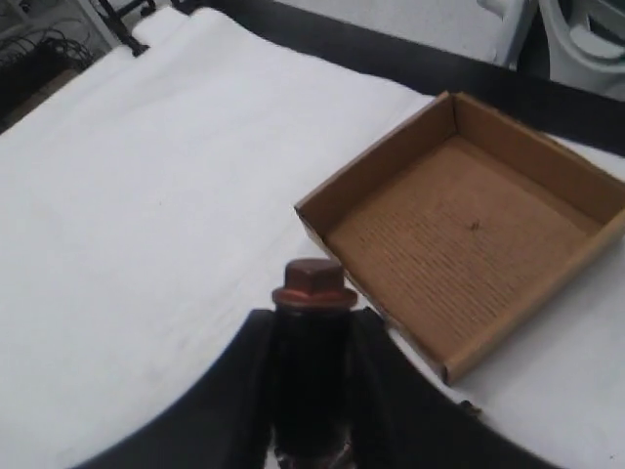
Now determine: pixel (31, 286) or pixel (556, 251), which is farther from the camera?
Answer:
pixel (31, 286)
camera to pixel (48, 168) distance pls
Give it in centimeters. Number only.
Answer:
51.1
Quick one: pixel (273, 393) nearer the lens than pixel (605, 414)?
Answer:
yes
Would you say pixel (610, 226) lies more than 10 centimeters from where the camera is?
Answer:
yes
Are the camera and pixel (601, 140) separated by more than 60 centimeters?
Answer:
no
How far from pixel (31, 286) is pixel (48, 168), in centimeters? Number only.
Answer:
14.8
